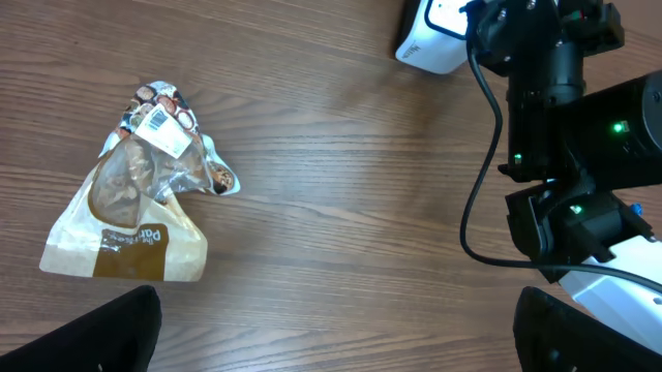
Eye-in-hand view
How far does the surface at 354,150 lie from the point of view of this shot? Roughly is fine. 45 cm
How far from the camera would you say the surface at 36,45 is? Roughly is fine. 36 cm
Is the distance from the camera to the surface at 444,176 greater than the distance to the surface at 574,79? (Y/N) Y
